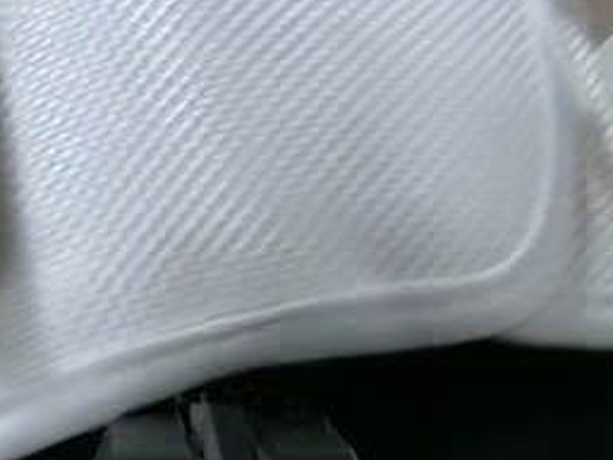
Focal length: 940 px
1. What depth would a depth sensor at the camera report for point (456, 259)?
3.7 inches
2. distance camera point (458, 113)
4.0 inches
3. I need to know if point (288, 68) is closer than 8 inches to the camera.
yep
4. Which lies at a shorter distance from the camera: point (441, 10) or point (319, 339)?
point (319, 339)
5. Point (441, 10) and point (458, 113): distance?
0.5 inches
